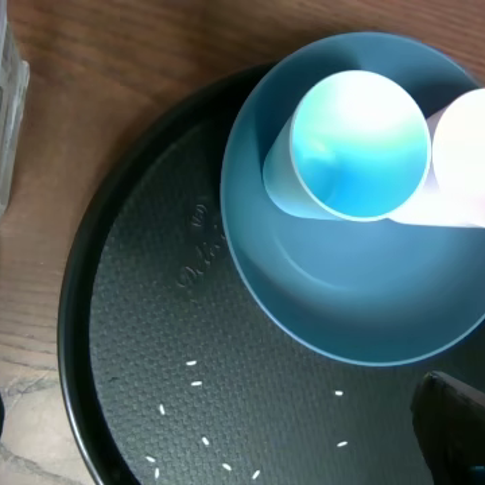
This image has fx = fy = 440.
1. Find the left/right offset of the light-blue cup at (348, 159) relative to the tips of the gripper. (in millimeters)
Right by 86 millimeters
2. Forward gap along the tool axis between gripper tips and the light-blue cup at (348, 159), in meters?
0.193 meters
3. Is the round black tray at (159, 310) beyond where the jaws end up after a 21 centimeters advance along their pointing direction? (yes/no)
No
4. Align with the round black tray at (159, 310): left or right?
Left
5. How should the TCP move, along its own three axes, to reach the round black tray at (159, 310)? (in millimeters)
Left by 31 millimeters, down by 90 millimeters, forward by 163 millimeters
